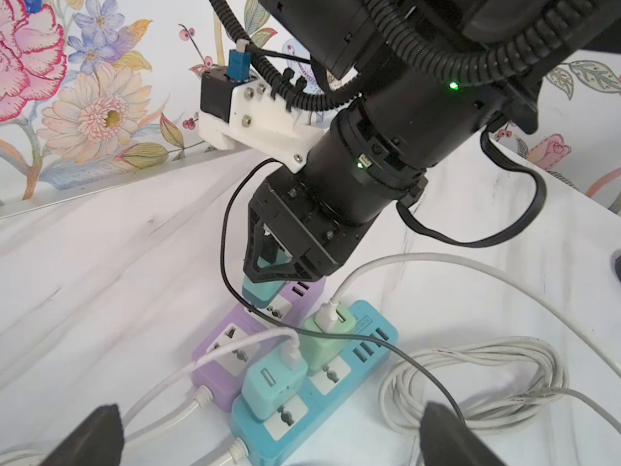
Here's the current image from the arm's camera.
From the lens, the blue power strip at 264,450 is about 259 mm away.
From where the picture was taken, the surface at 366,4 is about 155 mm away.
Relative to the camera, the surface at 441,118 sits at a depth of 169 mm.
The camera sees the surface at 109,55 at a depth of 397 mm.
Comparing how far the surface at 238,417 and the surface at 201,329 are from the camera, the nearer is the surface at 238,417.
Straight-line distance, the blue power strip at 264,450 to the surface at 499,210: 450 mm.
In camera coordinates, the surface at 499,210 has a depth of 553 mm.
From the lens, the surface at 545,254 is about 505 mm away.
